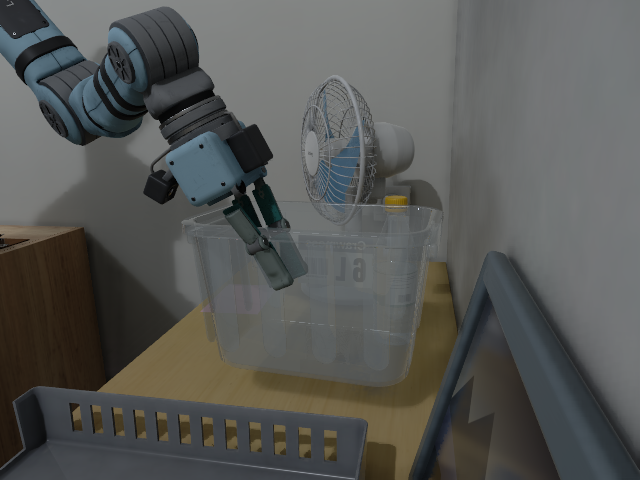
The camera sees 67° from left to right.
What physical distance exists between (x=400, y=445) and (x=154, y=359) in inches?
14.65

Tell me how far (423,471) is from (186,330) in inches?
18.79

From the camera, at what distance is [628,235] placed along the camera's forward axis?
0.16 meters

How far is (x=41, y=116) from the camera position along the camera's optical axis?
126.1 cm

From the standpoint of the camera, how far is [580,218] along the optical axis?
0.21 metres

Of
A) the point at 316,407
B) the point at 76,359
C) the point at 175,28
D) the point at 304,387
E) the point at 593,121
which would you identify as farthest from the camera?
the point at 76,359

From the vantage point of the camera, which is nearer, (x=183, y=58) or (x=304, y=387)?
(x=183, y=58)

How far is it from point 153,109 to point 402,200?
36.3cm

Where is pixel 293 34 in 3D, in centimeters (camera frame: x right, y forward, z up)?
(-6.0, 108.6, 46.3)

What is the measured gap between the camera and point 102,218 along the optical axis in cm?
129.9

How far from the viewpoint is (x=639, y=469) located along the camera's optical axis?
0.15m

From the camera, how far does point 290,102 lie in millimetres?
1124

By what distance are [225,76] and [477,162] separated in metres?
0.75

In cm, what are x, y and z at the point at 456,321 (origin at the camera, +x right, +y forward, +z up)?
(23.3, 82.4, -13.9)

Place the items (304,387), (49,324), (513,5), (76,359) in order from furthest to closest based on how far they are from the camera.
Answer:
1. (76,359)
2. (49,324)
3. (304,387)
4. (513,5)

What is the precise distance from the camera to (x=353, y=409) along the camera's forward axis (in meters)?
0.56

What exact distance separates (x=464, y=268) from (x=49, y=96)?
589 millimetres

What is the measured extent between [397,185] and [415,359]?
543 millimetres

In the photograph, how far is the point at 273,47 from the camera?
1.10 meters

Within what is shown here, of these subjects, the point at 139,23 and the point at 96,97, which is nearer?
the point at 139,23

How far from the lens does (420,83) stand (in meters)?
1.06

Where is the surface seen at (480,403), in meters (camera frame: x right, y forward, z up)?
(0.102, 0.305, -0.104)
